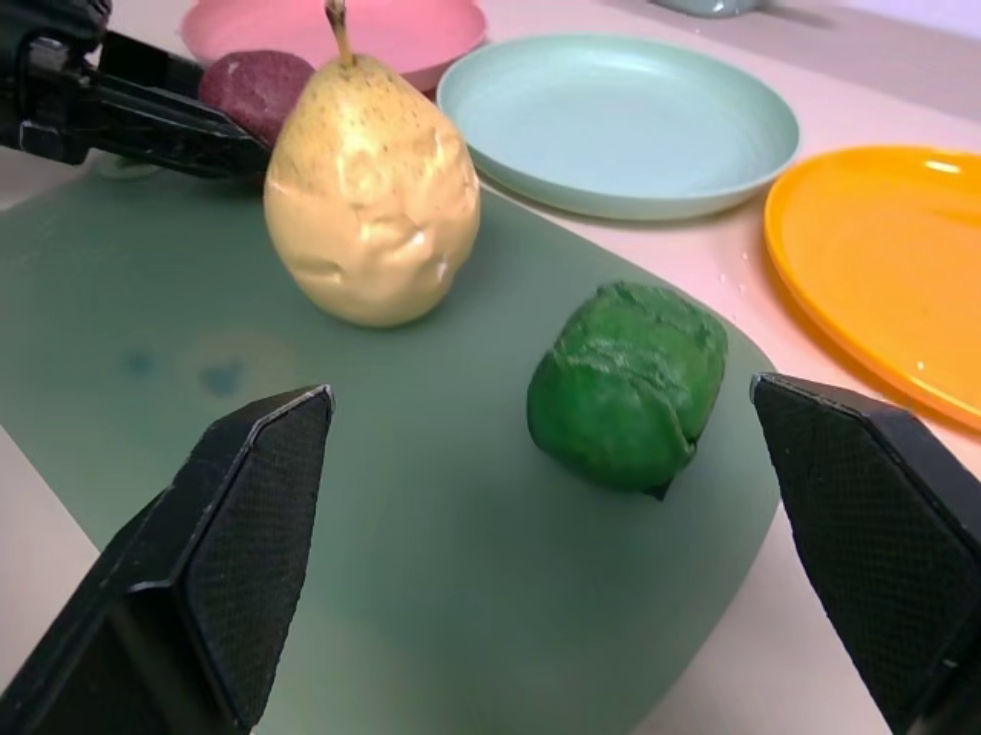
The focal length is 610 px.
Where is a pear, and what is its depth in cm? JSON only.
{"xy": [373, 190], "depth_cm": 17.6}
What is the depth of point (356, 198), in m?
0.176
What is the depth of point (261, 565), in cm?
7.1
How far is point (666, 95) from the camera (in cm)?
37.2
